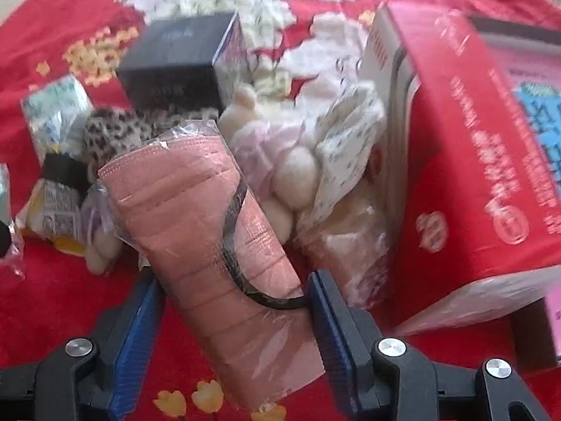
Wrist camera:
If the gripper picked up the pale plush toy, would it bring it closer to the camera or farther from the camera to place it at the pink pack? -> Closer.
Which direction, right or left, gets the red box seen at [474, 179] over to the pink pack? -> Left.
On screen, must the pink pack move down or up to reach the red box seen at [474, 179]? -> Up.
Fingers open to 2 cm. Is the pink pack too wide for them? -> Yes.
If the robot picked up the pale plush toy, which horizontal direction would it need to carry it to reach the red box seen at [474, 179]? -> Right.
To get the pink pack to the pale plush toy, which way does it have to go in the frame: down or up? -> Up.
